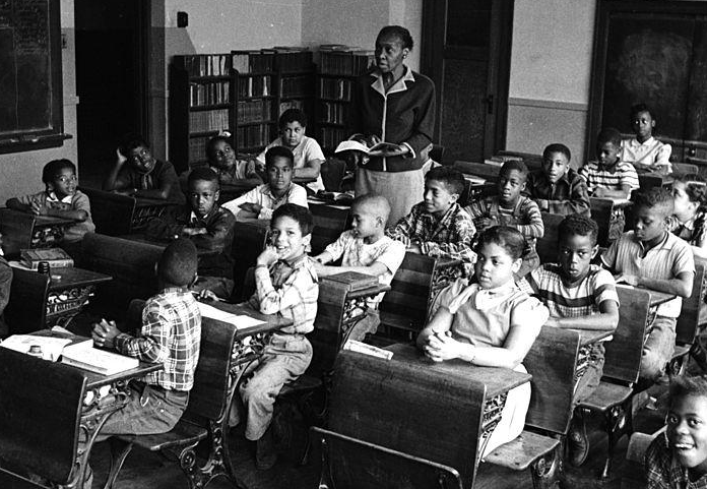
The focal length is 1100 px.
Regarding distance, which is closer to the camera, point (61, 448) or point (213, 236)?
point (61, 448)

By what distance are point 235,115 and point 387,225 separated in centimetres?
504

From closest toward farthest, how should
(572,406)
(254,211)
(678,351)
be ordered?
(572,406) → (678,351) → (254,211)

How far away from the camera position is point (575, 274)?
444 centimetres

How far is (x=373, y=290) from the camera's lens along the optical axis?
467cm

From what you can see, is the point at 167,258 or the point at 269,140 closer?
the point at 167,258

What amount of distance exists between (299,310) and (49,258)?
4.26 ft

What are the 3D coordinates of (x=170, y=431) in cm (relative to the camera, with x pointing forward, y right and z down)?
(393, -66, 67)

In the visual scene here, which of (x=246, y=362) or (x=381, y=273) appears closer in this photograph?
(x=246, y=362)

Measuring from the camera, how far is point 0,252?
4.73 m

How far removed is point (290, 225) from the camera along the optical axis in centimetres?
466

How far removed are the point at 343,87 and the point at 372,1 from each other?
93 centimetres

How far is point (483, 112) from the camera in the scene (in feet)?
36.3

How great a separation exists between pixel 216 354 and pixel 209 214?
6.84ft

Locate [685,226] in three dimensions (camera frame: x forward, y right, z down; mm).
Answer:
(5640, 1706, -94)

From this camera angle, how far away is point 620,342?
4.46 metres

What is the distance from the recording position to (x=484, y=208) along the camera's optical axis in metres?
6.37

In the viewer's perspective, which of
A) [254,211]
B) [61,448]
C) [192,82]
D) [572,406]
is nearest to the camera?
[61,448]

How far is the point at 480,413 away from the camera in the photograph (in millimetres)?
3264

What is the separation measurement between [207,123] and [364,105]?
451 cm

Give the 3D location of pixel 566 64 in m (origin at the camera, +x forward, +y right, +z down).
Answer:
(10.45, 2.03, -1.71)

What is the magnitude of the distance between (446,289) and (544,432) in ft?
2.15

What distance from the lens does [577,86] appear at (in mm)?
10408
